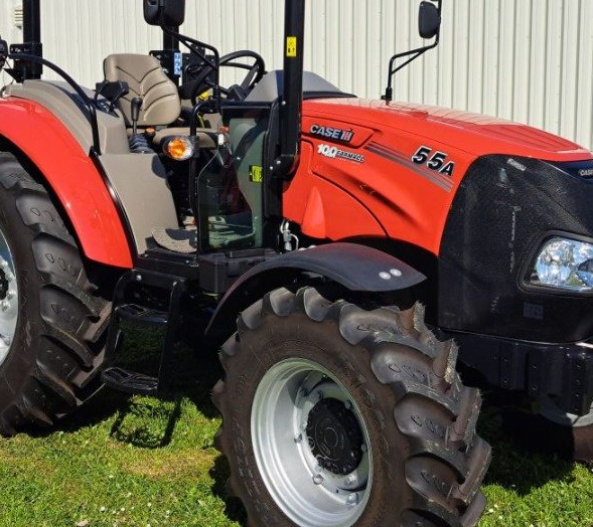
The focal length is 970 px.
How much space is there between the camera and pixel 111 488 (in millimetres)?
3792

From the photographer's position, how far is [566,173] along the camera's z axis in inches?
124

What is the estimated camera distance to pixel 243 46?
1426 cm

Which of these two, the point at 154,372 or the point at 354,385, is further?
the point at 154,372

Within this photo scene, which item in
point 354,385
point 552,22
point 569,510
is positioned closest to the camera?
point 354,385

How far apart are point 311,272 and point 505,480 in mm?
1382

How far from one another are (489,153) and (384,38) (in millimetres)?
10592

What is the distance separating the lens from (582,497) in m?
3.75

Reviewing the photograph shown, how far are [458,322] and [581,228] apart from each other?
502 mm

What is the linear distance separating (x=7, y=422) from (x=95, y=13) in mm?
11936

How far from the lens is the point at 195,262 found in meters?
3.87

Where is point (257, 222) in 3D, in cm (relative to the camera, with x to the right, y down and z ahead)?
(-15, -16, 376)

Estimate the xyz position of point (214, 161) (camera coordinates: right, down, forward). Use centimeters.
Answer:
(-33, -41, 386)

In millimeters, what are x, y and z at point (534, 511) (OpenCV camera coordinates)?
(889, 927, 3643)

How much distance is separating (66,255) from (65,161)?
416mm

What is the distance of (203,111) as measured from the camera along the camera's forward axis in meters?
4.13

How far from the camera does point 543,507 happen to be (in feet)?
12.0

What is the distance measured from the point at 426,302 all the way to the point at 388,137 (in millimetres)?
595

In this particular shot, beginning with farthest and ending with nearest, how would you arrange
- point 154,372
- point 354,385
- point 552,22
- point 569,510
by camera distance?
1. point 552,22
2. point 154,372
3. point 569,510
4. point 354,385

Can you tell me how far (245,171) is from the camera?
377 centimetres

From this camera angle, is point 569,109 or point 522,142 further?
point 569,109

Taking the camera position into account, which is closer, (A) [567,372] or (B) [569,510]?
(A) [567,372]

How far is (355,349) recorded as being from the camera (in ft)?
9.54
